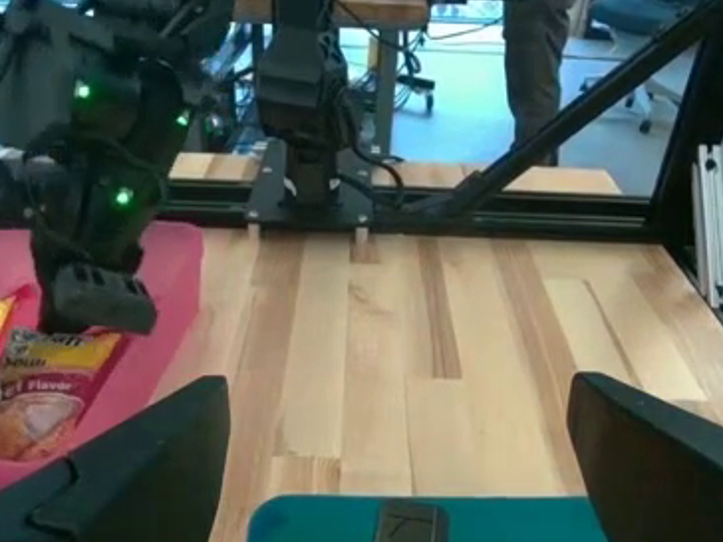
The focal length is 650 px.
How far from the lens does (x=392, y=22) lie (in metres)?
1.776

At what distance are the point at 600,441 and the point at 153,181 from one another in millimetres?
347

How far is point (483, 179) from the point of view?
0.631 m

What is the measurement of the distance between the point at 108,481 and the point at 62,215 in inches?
13.17

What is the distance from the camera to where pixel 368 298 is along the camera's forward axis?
1.838 ft

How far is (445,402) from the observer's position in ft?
1.491

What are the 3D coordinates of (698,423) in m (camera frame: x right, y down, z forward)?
(0.045, 0.020, 0.085)

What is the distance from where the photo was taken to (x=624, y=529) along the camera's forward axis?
0.296 feet

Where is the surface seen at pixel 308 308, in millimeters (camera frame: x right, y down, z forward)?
(-45, 32, 542)

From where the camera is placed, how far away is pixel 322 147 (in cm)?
61.7

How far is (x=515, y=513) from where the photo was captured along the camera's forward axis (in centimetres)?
30.4

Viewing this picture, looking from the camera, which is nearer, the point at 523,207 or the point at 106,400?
the point at 106,400

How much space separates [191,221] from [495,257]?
1.009ft

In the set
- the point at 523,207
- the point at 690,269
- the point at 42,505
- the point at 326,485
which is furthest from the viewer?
the point at 523,207

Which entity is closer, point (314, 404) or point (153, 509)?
point (153, 509)

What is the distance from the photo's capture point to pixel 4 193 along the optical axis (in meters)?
0.356

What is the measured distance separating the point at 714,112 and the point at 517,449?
378mm

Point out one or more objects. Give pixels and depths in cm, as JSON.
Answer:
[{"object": "teal container", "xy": [330, 527], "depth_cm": 30.2}]
